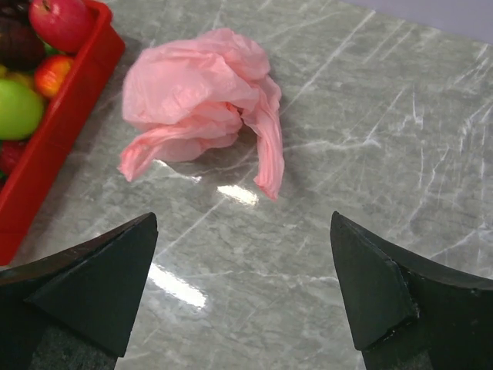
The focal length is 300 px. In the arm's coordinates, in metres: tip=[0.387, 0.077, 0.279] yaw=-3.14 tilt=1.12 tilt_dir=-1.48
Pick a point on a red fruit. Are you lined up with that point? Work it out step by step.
Red fruit: pixel (11, 149)
Spot straight below the gripper: (283, 243)
Error right in the picture ≈ -0.374 m
Error up in the picture ≈ 0.125 m
Picture right, in the arm's axes = (cos(yaw), sin(yaw)) = (cos(-3.14), sin(-3.14)) = (-1.000, -0.002)
Picture up, in the arm's axes = (-sin(yaw), cos(yaw)) = (0.002, -1.000)
Move = error right * picture right + error up * picture up = -0.374 * (-1.000, -0.002) + 0.125 * (0.002, -1.000) = (0.374, -0.124) m
New position = tip + move = (0.387, 0.077) + (0.374, -0.124) = (0.761, -0.047) m
Length of the move = sqrt(0.374^2 + (-0.124)^2) = 0.394 m
Lined up (within 0.02 m)? 0.394 >= 0.02, so no
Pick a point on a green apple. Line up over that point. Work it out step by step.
Green apple: pixel (21, 105)
Spot straight below the gripper: (283, 243)
Error right in the picture ≈ -0.328 m
Error up in the picture ≈ 0.169 m
Picture right, in the arm's axes = (cos(yaw), sin(yaw)) = (cos(-3.14), sin(-3.14)) = (-1.000, -0.002)
Picture up, in the arm's axes = (-sin(yaw), cos(yaw)) = (0.002, -1.000)
Move = error right * picture right + error up * picture up = -0.328 * (-1.000, -0.002) + 0.169 * (0.002, -1.000) = (0.328, -0.168) m
New position = tip + move = (0.387, 0.077) + (0.328, -0.168) = (0.715, -0.091) m
Length of the move = sqrt(0.328^2 + (-0.168)^2) = 0.369 m
Lined up already (within 0.02 m)? 0.369 >= 0.02, so no
